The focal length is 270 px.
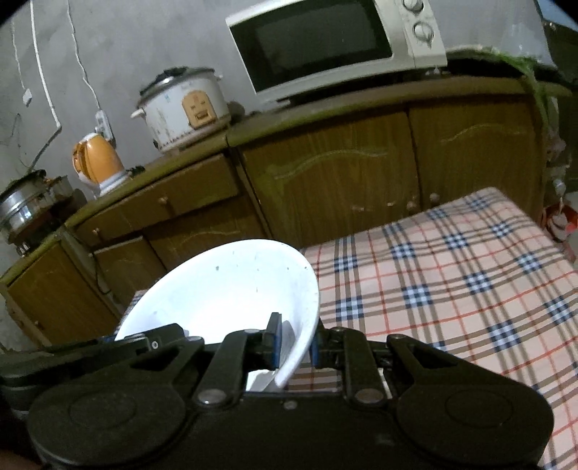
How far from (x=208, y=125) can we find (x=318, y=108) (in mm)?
382

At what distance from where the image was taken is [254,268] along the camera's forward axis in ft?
0.61

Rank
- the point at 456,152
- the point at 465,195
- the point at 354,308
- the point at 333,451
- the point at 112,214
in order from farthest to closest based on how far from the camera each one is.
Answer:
the point at 112,214, the point at 465,195, the point at 456,152, the point at 354,308, the point at 333,451

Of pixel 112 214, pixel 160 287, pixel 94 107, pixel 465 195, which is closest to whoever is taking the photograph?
pixel 160 287

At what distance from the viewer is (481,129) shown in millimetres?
433

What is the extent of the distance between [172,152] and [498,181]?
3.009 ft

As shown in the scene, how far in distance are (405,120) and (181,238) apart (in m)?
0.65

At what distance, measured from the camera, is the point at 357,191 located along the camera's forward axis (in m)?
0.58

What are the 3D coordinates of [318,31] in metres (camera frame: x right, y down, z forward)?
(0.061, -0.485, 0.440)

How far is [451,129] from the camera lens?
0.46 m

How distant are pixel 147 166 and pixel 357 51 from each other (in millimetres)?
755

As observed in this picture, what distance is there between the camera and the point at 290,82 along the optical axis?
1.718 feet

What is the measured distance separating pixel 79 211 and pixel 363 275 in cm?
101.2

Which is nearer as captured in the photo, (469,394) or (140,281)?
(469,394)

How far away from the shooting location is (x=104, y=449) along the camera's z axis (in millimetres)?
31

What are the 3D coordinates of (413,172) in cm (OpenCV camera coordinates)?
(27.1, -17.7, 52.8)

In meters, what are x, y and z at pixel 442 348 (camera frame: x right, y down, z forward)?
(0.187, 0.117, 0.279)

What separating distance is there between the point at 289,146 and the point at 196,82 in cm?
40.5

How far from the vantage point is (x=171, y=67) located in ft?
2.79

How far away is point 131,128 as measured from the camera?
3.368 ft

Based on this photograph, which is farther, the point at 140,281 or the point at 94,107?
the point at 94,107

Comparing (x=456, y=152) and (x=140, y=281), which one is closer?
(x=456, y=152)

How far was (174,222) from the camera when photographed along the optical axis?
0.71 meters
